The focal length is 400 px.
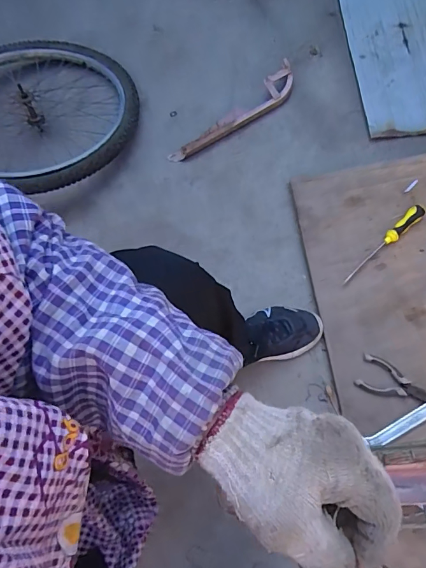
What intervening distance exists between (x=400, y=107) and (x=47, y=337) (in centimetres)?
100.5

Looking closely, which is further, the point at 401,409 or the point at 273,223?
the point at 273,223

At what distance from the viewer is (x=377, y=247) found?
82.4 cm

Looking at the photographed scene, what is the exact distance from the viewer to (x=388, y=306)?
2.600ft

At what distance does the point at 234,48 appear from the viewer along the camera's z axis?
1092 mm

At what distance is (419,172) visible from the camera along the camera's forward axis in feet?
2.845

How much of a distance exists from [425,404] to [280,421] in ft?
1.898

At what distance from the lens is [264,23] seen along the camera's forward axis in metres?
1.095

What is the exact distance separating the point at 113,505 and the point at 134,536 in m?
0.046

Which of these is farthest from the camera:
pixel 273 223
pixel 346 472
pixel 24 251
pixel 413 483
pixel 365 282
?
pixel 273 223

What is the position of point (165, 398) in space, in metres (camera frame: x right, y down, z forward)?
(-0.028, 0.072, 0.266)

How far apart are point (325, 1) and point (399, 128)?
46.0 centimetres

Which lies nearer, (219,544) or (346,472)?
(346,472)

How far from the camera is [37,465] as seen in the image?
238mm

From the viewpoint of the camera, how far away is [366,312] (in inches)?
31.50

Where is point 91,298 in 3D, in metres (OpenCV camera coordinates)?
(-0.086, 0.010, 0.306)

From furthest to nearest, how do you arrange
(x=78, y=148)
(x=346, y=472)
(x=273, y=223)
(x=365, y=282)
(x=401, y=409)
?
(x=78, y=148) > (x=273, y=223) > (x=365, y=282) > (x=401, y=409) > (x=346, y=472)

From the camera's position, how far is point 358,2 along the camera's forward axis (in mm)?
1059

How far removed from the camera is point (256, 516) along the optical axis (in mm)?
247

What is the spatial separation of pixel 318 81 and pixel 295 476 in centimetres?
103.8

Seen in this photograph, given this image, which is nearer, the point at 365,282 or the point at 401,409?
the point at 401,409

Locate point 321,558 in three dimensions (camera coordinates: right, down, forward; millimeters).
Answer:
(66, 163, 241)
